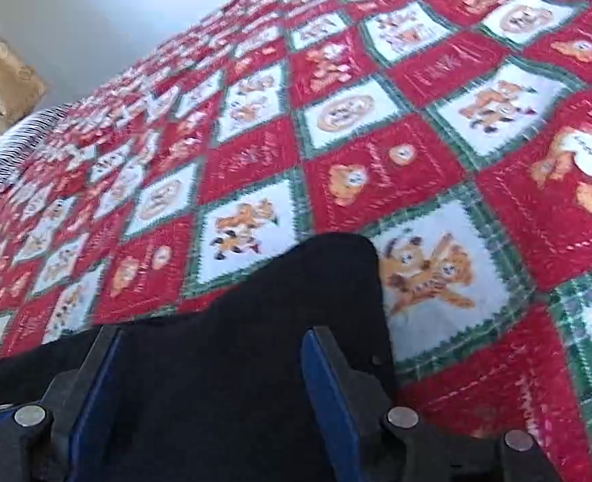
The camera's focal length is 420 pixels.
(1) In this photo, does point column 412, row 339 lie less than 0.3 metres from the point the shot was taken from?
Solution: Yes.
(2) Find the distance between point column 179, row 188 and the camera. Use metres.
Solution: 0.379 metres.
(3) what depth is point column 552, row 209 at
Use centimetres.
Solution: 15.0 centimetres.
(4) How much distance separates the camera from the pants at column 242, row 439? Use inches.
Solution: 5.5 inches.
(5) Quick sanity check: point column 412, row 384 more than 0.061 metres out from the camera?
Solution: Yes.
